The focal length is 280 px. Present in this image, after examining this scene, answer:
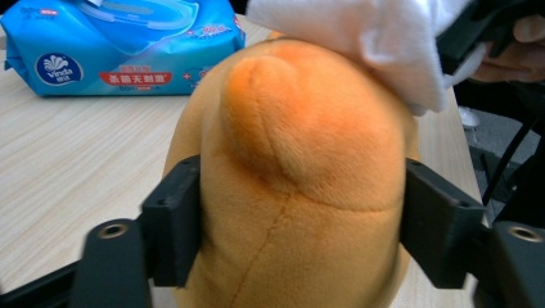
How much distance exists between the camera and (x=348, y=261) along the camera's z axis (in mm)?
67

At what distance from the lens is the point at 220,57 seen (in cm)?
26.2

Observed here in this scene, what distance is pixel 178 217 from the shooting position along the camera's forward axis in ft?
0.220

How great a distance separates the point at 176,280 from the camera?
0.068 meters

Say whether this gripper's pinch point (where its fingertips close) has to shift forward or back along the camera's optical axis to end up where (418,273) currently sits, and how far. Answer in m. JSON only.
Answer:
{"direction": "forward", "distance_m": 0.062}

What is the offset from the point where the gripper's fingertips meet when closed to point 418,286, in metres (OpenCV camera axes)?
(0.080, 0.074, 0.056)

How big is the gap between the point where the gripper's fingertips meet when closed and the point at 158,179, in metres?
0.133

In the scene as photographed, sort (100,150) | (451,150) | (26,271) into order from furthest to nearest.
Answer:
(451,150) → (100,150) → (26,271)

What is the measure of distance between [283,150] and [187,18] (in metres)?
0.270

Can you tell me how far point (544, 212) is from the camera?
35.0 centimetres

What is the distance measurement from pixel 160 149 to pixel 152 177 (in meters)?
0.030

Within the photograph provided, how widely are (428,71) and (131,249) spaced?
95mm

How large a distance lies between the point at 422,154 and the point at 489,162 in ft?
4.586

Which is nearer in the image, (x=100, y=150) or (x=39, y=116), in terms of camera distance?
(x=100, y=150)

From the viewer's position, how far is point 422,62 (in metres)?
0.085

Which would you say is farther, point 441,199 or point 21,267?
point 21,267

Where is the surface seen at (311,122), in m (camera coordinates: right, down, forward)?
(0.009, -0.007, 0.065)

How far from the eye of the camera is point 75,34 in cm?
22.8

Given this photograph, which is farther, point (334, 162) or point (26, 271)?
point (26, 271)

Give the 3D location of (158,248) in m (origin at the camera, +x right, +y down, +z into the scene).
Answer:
(-0.028, 0.023, 0.067)

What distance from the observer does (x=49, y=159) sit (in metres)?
0.208

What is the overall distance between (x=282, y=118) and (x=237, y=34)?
0.754 ft

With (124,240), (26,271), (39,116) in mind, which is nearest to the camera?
(124,240)

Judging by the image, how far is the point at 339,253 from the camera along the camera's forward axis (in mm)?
66

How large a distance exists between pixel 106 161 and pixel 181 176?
0.553ft

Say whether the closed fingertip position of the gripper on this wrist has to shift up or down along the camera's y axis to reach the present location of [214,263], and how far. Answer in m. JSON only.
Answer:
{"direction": "down", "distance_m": 0.023}

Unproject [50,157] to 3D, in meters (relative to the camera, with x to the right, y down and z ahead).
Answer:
(-0.168, 0.002, 0.210)
